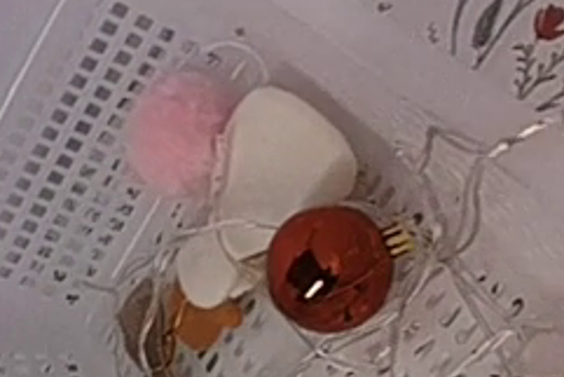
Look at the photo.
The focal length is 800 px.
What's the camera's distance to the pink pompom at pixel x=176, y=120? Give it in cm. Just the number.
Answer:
37.1
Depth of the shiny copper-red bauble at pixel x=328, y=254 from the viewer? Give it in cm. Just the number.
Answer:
27.9
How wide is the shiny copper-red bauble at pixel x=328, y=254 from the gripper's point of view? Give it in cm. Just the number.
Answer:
4.5
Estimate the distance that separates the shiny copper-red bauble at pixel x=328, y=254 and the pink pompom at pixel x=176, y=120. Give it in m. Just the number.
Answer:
0.122
